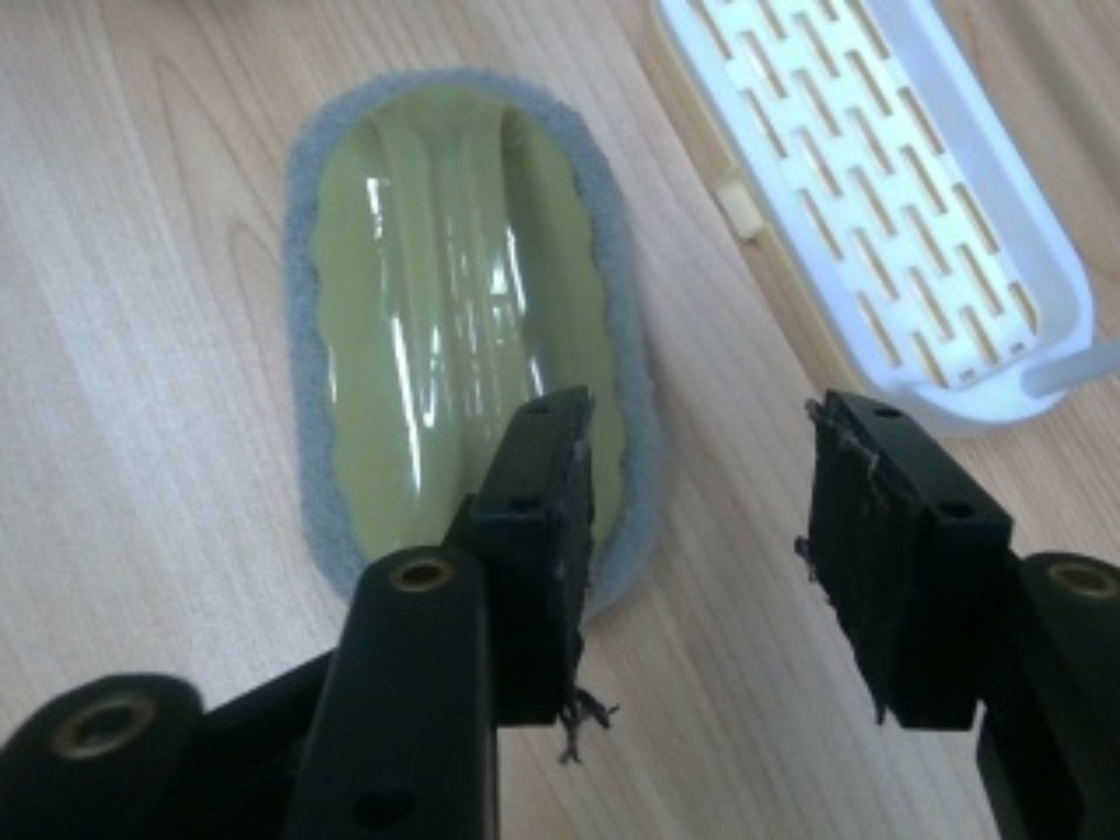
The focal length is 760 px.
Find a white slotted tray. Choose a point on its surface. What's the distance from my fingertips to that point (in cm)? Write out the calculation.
Where the fingertips would meet: at (689, 463), depth ≈ 11.2 cm
White slotted tray: at (873, 183), depth ≈ 20.7 cm
Forward = object depth − fingertip depth = 20.7 − 11.2 = 9.5 cm
Right of the fingertips ≈ 5.8 cm
Down from the fingertips ≈ -7.1 cm
Total distance = √(forward² + right² + down²) = √(9.5² + 5.8² + (-7.1)²) = 13.2 cm
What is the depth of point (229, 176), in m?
0.193
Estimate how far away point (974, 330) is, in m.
0.206
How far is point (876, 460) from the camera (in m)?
0.087
